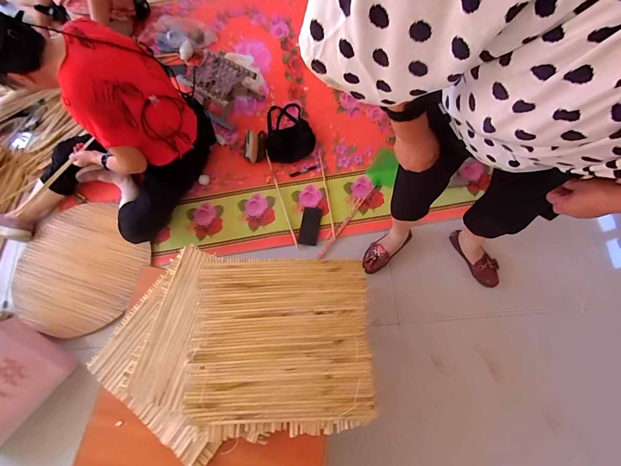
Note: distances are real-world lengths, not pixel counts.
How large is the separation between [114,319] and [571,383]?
2.355 m

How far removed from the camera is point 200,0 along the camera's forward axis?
1.723 metres

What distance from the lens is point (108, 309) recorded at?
4.164 feet

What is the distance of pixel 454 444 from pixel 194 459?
3.938 ft

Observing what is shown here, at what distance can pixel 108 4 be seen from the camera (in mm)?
1448

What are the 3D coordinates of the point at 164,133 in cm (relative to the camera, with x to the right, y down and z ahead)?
(-53.4, -36.4, 112.7)

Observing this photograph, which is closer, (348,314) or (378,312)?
(348,314)

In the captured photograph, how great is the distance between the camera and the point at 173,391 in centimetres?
90.7

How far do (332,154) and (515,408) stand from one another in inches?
59.95

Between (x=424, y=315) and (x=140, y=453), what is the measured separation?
3.470ft

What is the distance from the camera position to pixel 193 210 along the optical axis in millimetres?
1369

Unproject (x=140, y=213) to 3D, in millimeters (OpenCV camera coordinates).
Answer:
(-657, -74, 1190)

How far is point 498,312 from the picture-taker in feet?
3.956

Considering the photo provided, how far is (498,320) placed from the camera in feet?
3.946

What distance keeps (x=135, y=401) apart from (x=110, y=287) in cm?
56.9

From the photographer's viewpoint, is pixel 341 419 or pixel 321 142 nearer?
pixel 341 419

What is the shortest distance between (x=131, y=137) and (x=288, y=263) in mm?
682

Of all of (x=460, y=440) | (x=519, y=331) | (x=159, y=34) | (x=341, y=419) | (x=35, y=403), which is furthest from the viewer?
(x=159, y=34)

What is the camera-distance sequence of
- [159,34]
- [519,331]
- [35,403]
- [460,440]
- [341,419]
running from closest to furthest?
[341,419]
[35,403]
[519,331]
[460,440]
[159,34]

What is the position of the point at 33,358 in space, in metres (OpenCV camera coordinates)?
(-0.979, 0.442, 1.084)

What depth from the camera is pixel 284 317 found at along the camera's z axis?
3.033 ft

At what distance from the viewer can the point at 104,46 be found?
95.3cm

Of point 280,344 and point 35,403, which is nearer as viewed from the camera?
point 280,344
